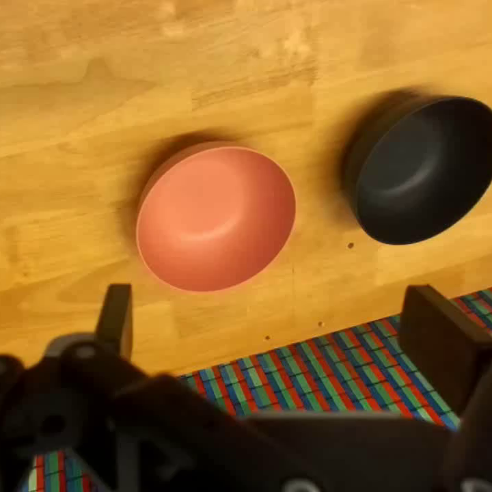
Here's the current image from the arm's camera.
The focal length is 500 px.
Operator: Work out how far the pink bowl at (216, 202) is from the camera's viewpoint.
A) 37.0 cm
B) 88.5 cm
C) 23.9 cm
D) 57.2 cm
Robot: D
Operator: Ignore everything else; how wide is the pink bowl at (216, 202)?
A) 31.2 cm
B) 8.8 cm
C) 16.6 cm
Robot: C
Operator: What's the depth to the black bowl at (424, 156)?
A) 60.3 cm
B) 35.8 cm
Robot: A
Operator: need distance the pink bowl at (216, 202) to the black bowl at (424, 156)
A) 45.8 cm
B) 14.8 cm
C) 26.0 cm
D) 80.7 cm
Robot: C
